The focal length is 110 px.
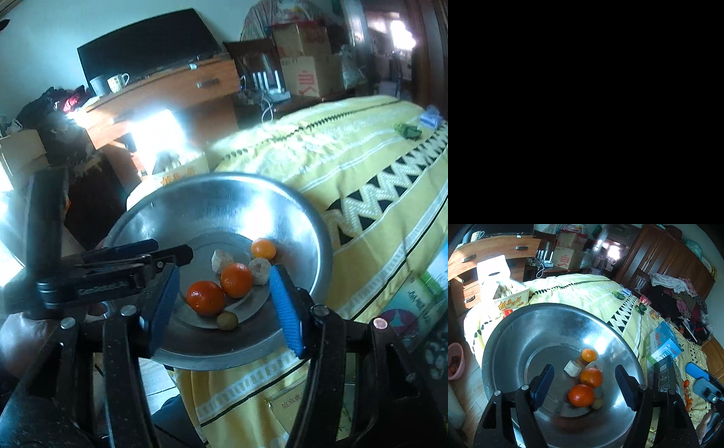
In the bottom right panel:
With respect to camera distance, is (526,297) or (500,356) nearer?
(500,356)

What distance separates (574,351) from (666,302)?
1.675 metres

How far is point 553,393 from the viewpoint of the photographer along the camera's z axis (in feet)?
0.568

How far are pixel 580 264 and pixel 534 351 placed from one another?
190.4 centimetres

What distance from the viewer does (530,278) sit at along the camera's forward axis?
1012 mm

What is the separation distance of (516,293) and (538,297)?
0.386 feet

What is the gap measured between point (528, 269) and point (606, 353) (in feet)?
3.969

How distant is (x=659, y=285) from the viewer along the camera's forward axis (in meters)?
1.195

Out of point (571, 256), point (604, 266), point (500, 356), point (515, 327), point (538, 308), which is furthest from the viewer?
point (604, 266)

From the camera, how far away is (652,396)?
59 mm

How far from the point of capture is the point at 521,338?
0.167 metres

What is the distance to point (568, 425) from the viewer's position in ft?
0.434

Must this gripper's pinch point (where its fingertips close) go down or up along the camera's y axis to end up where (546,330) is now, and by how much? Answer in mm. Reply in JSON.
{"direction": "up", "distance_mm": 53}

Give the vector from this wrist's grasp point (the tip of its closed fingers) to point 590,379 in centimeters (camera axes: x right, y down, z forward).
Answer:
(0.9, 4.1, 5.7)

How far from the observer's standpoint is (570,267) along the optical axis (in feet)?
4.322

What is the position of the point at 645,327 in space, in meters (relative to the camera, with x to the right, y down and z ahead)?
(0.397, -0.077, 0.616)

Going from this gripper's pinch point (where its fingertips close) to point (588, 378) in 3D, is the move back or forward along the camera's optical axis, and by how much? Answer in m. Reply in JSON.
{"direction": "forward", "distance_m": 0.058}

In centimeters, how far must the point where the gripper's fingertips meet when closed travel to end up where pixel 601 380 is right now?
8.5

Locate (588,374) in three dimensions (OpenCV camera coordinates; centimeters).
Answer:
(0.5, 6.7, 19.2)

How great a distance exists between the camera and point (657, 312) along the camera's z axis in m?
1.335

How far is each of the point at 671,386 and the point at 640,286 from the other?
203.0 cm

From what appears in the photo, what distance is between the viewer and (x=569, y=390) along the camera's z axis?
0.624 feet

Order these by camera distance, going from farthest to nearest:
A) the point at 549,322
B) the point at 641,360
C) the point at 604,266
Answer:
1. the point at 604,266
2. the point at 641,360
3. the point at 549,322

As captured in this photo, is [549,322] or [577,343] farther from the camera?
[577,343]

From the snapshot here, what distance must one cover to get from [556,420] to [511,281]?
414 mm

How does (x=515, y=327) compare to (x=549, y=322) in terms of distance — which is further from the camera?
(x=549, y=322)

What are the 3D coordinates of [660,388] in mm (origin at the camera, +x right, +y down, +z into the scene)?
(204, 135, 213)
